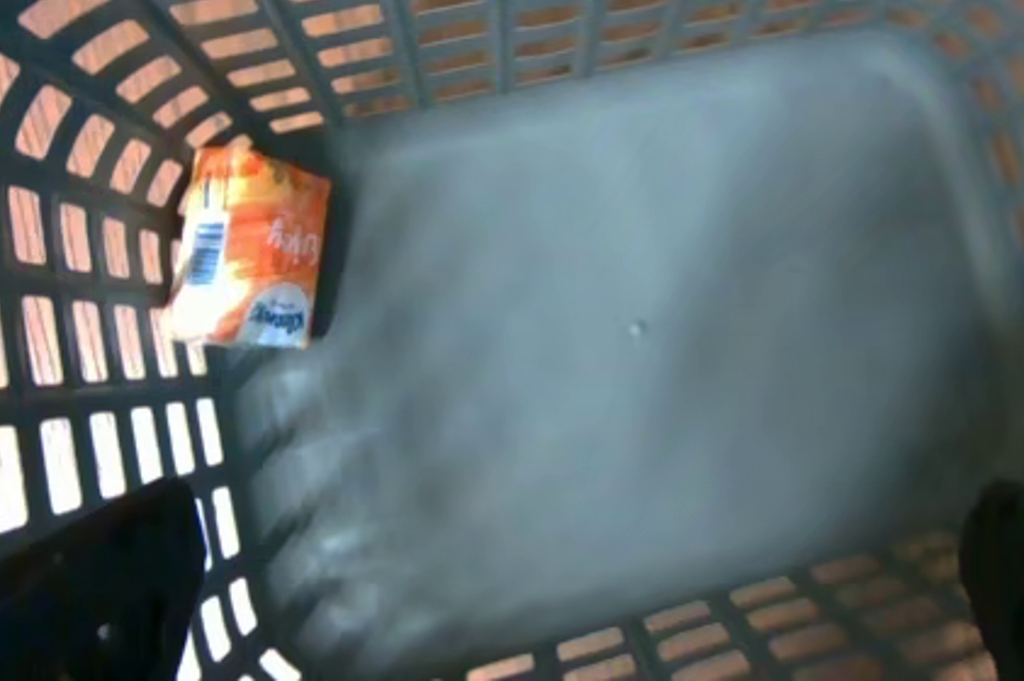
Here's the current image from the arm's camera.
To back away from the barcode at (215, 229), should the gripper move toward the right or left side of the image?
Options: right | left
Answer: right
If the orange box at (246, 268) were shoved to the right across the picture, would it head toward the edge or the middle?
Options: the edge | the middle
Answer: the middle
